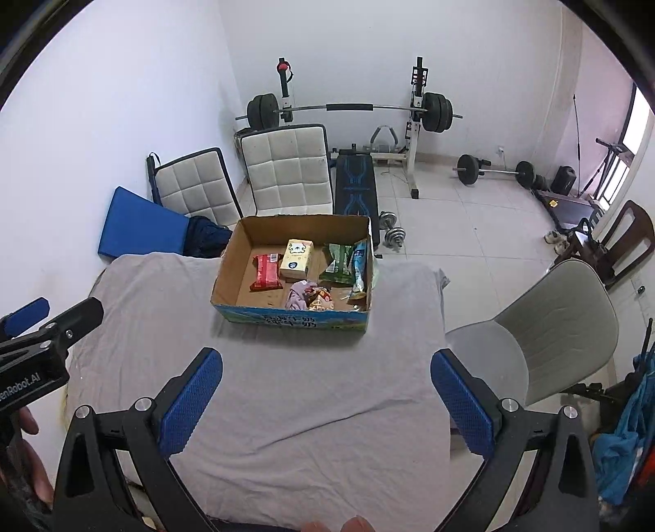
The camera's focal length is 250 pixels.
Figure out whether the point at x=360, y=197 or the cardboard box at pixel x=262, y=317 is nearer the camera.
Closer: the cardboard box at pixel x=262, y=317
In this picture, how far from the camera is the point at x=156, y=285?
Maybe 0.65m.
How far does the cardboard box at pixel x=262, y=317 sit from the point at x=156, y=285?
Somewhere around 0.42m.
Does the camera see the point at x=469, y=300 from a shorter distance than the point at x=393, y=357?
No
